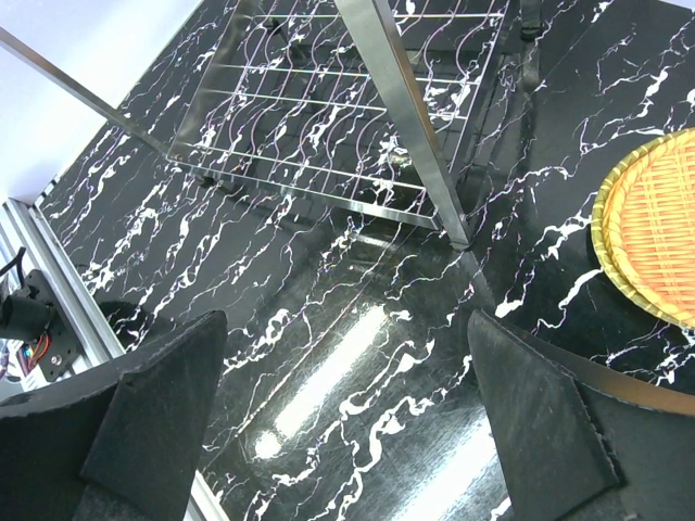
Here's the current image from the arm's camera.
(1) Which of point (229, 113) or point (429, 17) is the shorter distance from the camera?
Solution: point (429, 17)
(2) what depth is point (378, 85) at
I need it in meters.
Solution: 0.223
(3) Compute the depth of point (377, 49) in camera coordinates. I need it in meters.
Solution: 0.198
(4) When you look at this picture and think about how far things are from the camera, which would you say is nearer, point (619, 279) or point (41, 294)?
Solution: point (619, 279)
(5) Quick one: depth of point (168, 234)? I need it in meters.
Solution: 0.603
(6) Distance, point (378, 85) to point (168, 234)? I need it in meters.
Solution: 0.471
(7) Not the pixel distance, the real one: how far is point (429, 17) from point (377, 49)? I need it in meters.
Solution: 0.407
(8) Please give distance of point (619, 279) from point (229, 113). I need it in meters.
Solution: 0.543
